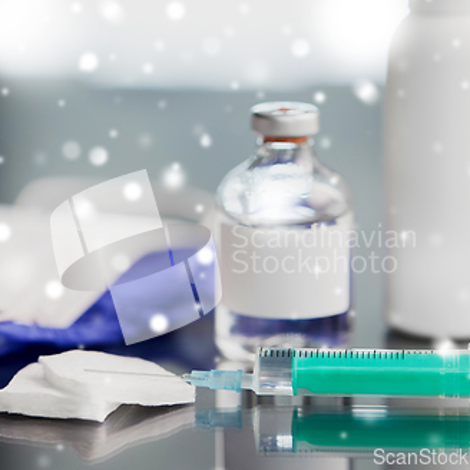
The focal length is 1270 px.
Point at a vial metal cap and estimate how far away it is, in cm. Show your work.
Location: (285, 119)
Endpoints: (252, 118), (318, 121)
Size in pixels = √((318 - 252)² + (121 - 118)²) = 66 px
True size ≈ 2.0 cm
Distance from the camera = focal length × true size / size in pixels = 1270 × 2.0 / 66 = 38.5 cm
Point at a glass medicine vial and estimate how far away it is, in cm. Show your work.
Location: (284, 240)
Endpoints: (281, 346), (287, 102)
Size in pixels = √((287 - 281)² + (346 - 102)²) = 244 px
True size ≈ 7.4 cm
Distance from the camera = focal length × true size / size in pixels = 1270 × 7.4 / 244 = 38.5 cm
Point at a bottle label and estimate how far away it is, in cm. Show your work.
Location: (287, 270)
Endpoints: (221, 271), (350, 268)
Size in pixels = √((350 - 221)² + (271 - 268)²) = 129 px
True size ≈ 3.9 cm
Distance from the camera = focal length × true size / size in pixels = 1270 × 3.9 / 129 = 38.4 cm
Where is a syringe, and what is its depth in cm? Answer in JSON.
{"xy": [390, 374], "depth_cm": 35.9}
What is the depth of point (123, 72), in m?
0.520
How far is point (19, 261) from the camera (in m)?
0.433
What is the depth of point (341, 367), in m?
0.360
